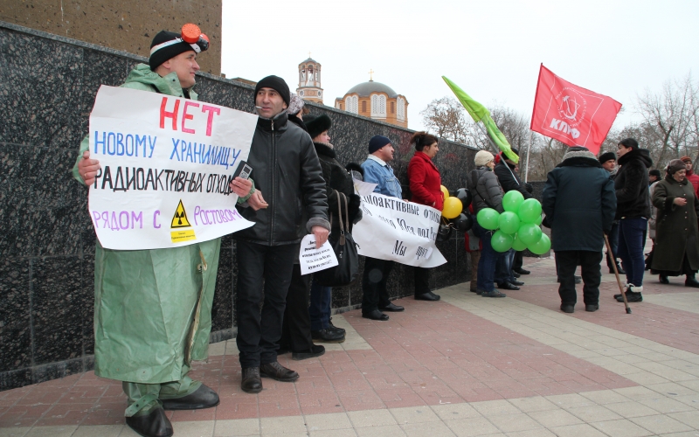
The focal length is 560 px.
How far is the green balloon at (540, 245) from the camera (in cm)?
694.9
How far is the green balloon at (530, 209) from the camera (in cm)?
684.0
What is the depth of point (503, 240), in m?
7.082
